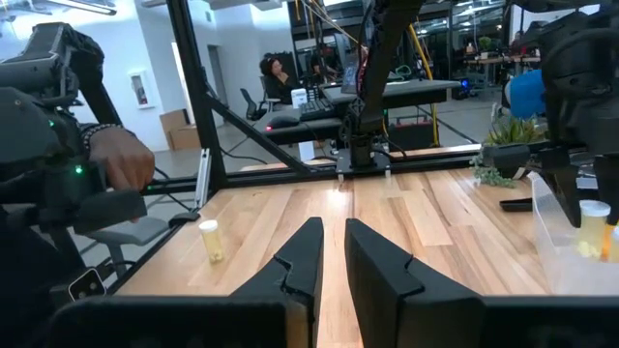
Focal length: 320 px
Q: Which direction, left or right, in the camera's frame, would you tell someone to slide the small medicine bottle near (209, 226) so it sits level with the gripper side to side? Answer in JSON.
A: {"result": "right"}
Q: If an object sitting exactly at the photo's centre swapped places with the small medicine bottle near (209, 226), which way would the small medicine bottle near (209, 226) move, left or right? Answer in JSON.
A: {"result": "right"}
